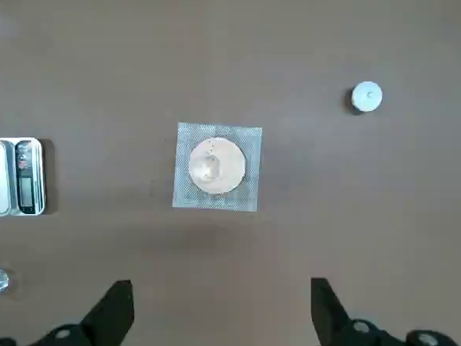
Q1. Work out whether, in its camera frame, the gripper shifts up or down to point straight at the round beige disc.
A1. up

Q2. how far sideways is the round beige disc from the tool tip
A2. left 27 mm

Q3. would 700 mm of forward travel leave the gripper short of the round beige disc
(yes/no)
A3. no

